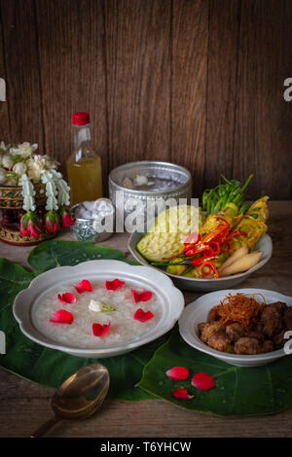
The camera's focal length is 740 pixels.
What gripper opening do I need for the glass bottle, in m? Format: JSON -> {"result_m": 0.055}
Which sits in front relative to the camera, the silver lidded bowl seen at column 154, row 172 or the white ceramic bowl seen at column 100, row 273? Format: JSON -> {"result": "white ceramic bowl"}
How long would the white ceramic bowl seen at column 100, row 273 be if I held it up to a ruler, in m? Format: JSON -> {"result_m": 0.226}
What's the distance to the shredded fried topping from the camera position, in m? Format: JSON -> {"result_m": 0.925}
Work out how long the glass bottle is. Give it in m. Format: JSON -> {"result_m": 0.147}
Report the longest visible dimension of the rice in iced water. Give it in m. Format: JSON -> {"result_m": 0.159}
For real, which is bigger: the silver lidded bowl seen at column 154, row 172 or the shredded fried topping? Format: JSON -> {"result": "silver lidded bowl"}
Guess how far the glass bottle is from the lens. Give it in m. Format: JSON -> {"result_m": 1.233}
